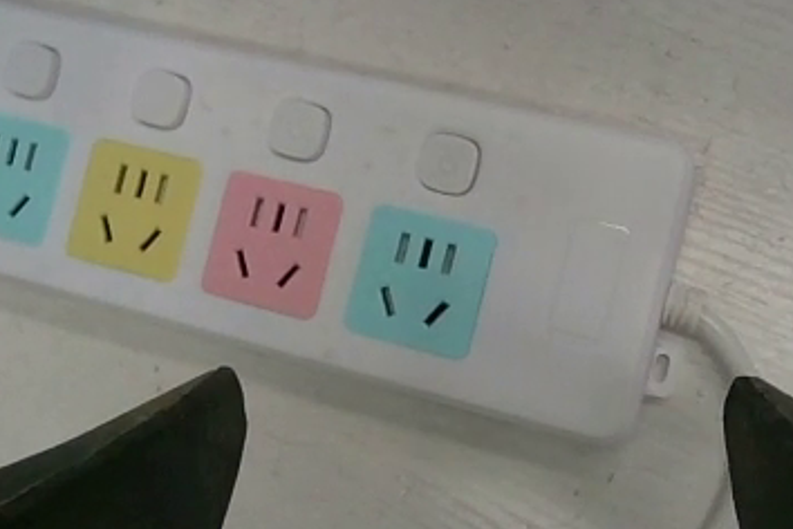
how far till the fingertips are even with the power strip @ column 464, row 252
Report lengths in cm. about 6.9 cm
